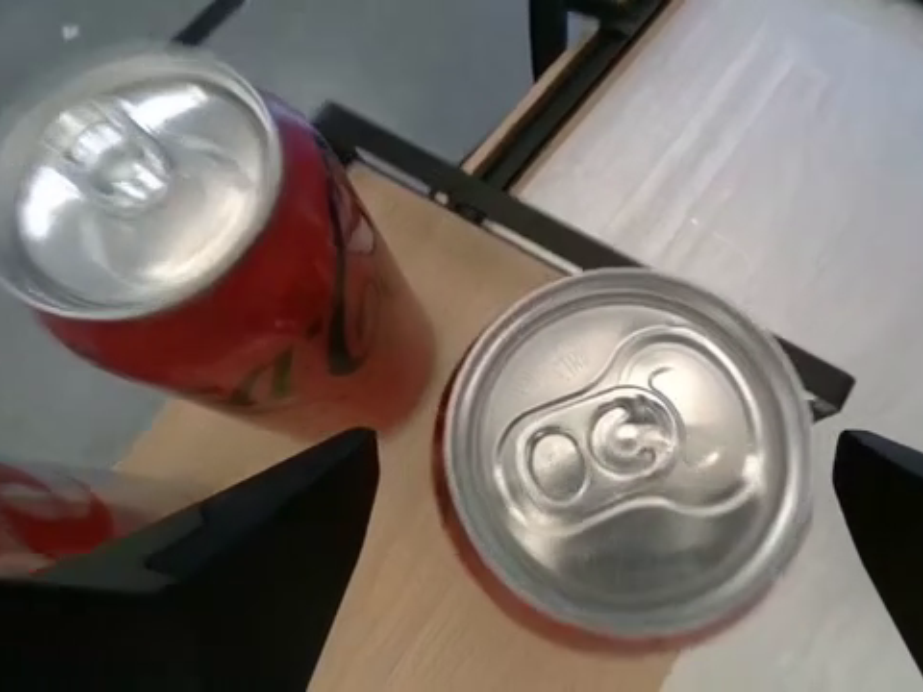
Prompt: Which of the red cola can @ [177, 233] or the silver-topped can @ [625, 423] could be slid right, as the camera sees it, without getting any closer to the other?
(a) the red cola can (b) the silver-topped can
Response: b

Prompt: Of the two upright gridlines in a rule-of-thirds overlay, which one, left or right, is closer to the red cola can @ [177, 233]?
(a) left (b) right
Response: a

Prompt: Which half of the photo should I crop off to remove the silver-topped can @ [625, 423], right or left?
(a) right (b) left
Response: a

